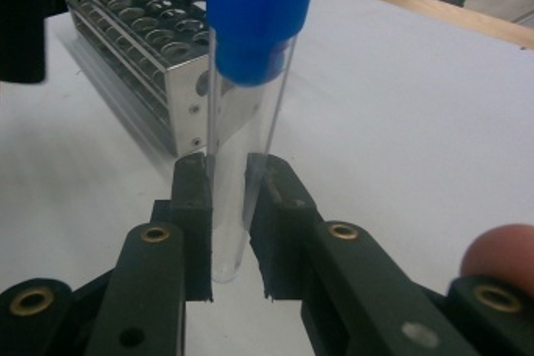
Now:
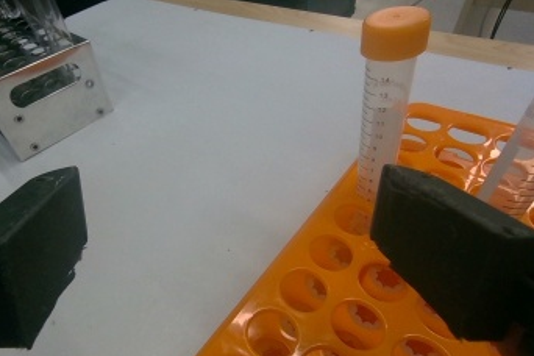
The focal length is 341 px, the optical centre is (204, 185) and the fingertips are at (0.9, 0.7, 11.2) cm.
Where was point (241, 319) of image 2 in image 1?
out of view
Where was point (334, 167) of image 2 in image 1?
out of view
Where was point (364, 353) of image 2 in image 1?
out of view
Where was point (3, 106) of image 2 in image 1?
[186, 93]
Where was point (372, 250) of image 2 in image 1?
out of view
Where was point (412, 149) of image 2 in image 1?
out of view
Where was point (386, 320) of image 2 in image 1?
out of view
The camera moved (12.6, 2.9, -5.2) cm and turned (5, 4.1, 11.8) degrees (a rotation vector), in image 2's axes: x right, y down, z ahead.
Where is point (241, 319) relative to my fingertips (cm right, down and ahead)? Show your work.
In image 1: out of view, so can't triangulate
Depth ≈ 13.2 cm
Right of the camera = (x − centre x) × depth ÷ focal length = (241 − 204) × 13.2 ÷ 341 = 1.4 cm
Down from the camera = (y − centre y) × depth ÷ focal length = (319 − 185) × 13.2 ÷ 341 = 5.2 cm
From the fingertips = (right, down, depth) − fingertips = (1.4, 5.2, 13.2) − (0.9, 0.7, 11.2) = (0.5, 4.5, 2.0) cm
Is that point where the fingertips would close? no
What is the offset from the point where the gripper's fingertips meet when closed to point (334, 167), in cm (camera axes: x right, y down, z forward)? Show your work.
In image 1: out of view, so can't triangulate
Depth ≈ 24.9 cm
Right of the camera = (x − centre x) × depth ÷ focal length = (334 − 204) × 24.9 ÷ 341 = 9.5 cm
Down from the camera = (y − centre y) × depth ÷ focal length = (167 − 185) × 24.9 ÷ 341 = -1.3 cm
From the fingertips = (right, down, depth) − fingertips = (9.5, -1.3, 24.9) − (0.9, 0.7, 11.2) = (8.6, -2.0, 13.7) cm
Is that point where the fingertips would close? no
